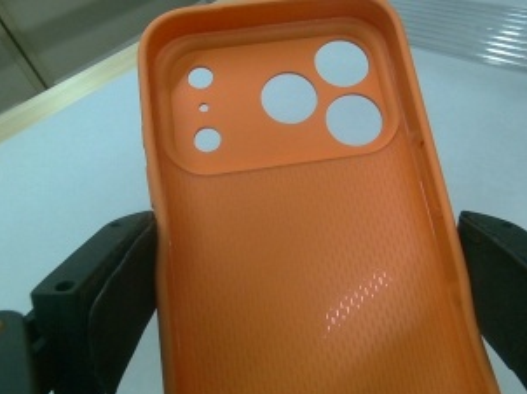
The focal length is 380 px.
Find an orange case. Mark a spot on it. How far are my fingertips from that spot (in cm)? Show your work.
Where the fingertips would meet: at (301, 234), depth ≈ 11.4 cm
Orange case: at (318, 326), depth ≈ 8.7 cm
Ahead = object depth - fingertip depth = 8.7 - 11.4 = -2.7 cm
Right of the fingertips ≈ 0.2 cm
Down from the fingertips ≈ 2.0 cm
Distance = sqrt(ahead^2 + right^2 + down^2) = sqrt((-2.7)^2 + 0.2^2 + 2.0^2) = 3.4 cm
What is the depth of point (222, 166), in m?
0.097
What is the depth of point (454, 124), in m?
0.249
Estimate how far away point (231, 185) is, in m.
0.095
